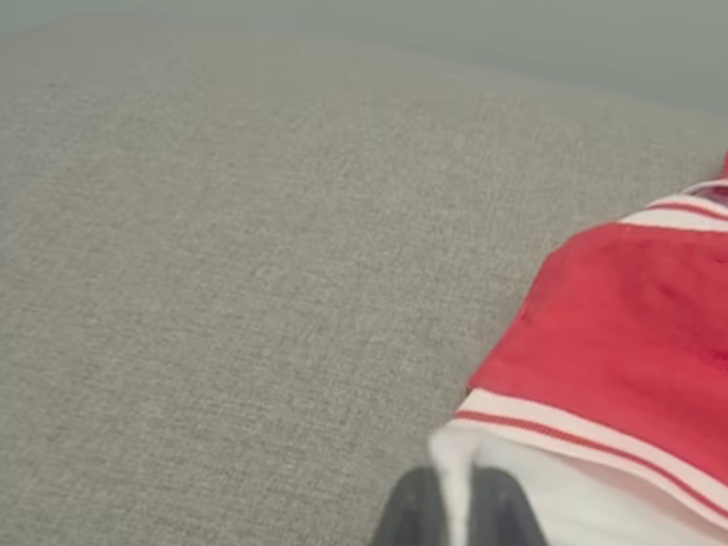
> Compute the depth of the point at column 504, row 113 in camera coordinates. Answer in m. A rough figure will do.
About 0.37 m.
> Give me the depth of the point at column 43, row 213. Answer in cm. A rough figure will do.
About 28 cm.
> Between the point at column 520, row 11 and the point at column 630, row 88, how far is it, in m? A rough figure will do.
About 0.10 m.
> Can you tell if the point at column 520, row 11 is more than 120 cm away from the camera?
No.
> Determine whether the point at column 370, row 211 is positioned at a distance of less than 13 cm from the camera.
No.
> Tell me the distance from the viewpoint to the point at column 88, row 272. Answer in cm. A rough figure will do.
About 26 cm.
